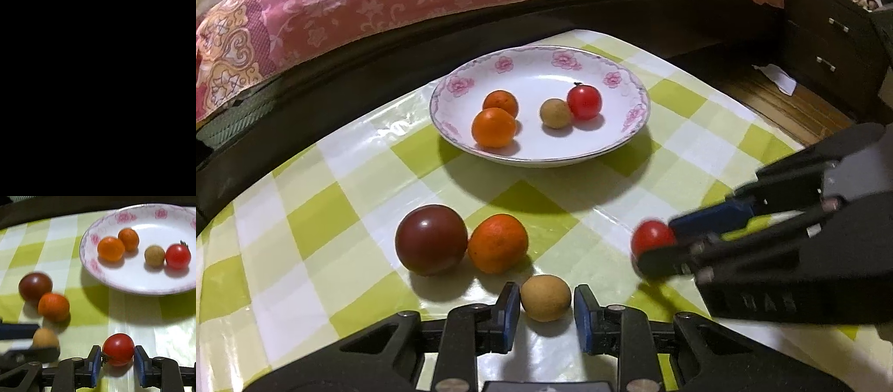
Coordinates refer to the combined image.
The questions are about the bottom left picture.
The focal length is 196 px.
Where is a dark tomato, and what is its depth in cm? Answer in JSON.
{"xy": [35, 286], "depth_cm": 19.9}
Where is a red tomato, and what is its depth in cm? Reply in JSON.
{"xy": [118, 349], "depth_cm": 13.5}
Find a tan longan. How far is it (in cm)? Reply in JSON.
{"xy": [45, 338], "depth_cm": 16.4}
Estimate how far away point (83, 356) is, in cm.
18.0
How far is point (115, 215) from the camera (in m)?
0.274
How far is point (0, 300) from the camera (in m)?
0.234
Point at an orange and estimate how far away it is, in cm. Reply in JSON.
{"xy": [53, 307], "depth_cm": 18.7}
